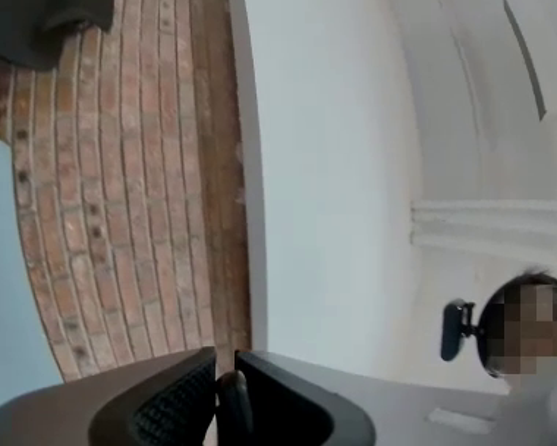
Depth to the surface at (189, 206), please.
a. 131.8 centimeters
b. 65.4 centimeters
b. 65.4 centimeters
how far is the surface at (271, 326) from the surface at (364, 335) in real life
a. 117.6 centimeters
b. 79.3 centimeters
b. 79.3 centimeters
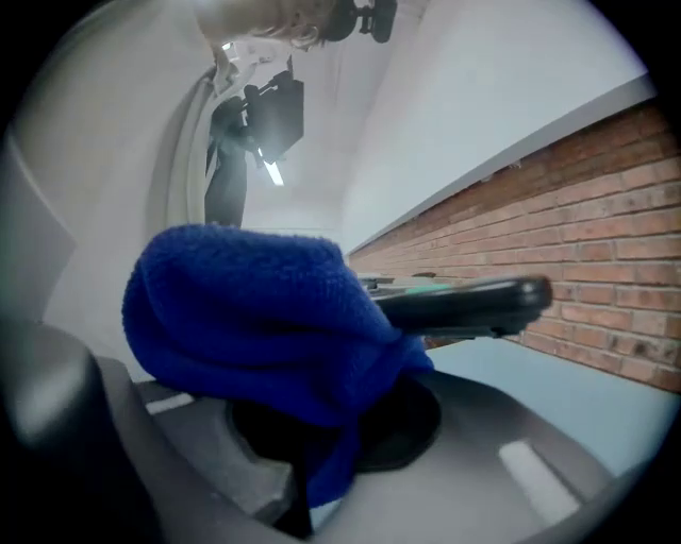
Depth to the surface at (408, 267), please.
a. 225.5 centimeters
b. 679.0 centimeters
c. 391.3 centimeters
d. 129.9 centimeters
d. 129.9 centimeters
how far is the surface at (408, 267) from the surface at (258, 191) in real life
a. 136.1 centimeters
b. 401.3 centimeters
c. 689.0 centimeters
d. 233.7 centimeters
b. 401.3 centimeters
